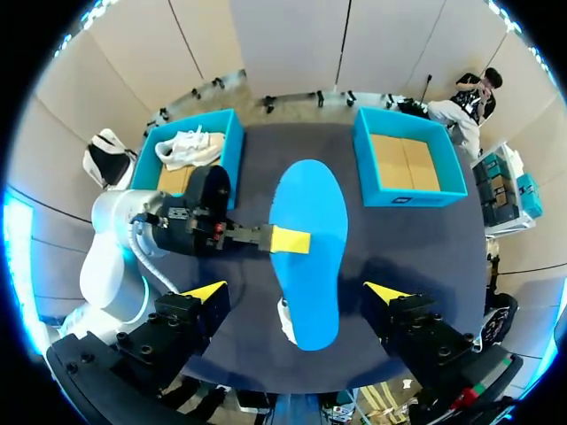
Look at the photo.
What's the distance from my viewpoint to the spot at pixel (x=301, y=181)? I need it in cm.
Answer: It's 21.7cm away.
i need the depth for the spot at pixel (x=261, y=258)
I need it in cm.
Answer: Close to 53.4cm.
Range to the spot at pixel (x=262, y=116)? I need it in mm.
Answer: About 1592mm.
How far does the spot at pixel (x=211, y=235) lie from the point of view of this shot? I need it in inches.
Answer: The depth is 6.9in.
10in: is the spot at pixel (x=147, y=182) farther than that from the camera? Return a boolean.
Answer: true
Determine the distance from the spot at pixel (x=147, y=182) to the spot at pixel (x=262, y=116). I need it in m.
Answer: Just about 1.382m.
